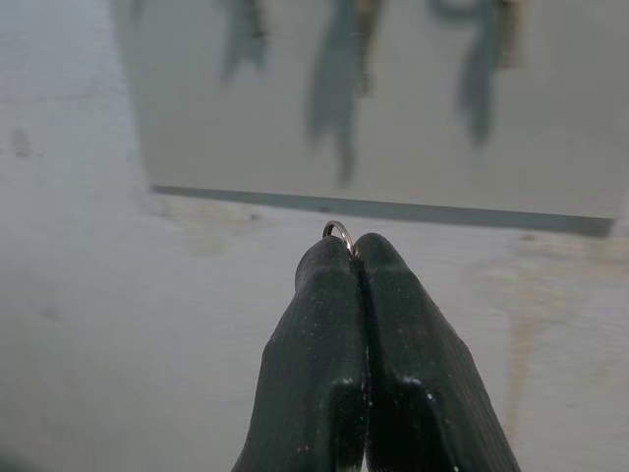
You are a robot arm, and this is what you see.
Quick one: depth of the spot at <50, 260> (cm)? Digits only.
41.2

Quick one: depth of the spot at <222, 118> (cm)? Digits only.
25.5

how far is the spot at <38, 213> from the spot at <571, 238> in real life
I need it in cm. Digits only.
44.4

Checking: how far is the spot at <442, 241> from my camera right now (cm)? Digits only.
22.8

Figure out whether the spot at <180, 160> or the spot at <571, 238> is nearer the camera.
spot at <571, 238>

distance from camera to the spot at <38, 213> (cm)? Digits only.
38.9

Work out how far the spot at <128, 266> is from the camera's viewpoint. I need it in cm. Digits only.
36.2

How far from the spot at <442, 241> is the spot at <128, 266> (cm)? Digits only.
28.0

